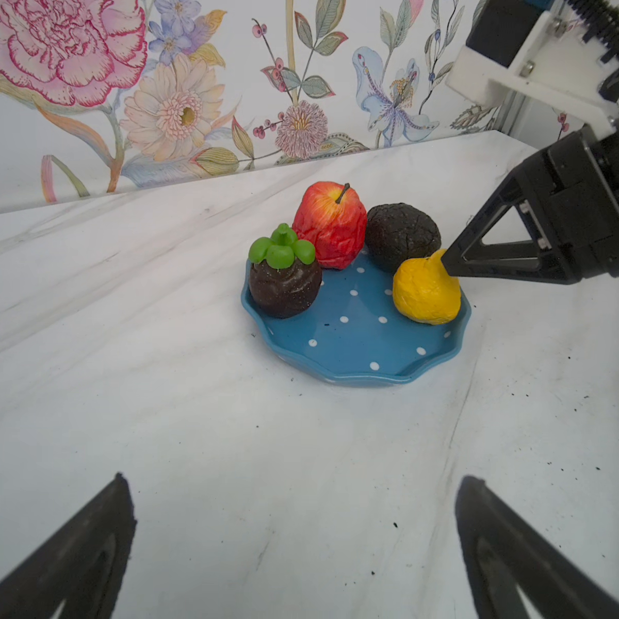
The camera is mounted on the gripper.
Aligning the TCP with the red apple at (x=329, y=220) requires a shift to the right.
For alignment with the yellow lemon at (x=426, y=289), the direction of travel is right.
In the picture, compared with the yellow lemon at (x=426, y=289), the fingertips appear lower.
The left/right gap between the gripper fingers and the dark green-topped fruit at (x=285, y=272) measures 0.8 cm to the left.
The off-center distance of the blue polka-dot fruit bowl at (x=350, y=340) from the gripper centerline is 4.4 cm to the right.
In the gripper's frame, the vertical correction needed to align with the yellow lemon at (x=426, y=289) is 2.3 cm down.
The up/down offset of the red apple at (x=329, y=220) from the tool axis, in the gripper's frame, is 1.3 cm up.
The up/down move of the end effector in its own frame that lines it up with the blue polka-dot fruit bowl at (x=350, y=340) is 6.5 cm down.
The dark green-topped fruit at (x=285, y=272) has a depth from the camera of 25.8 cm.
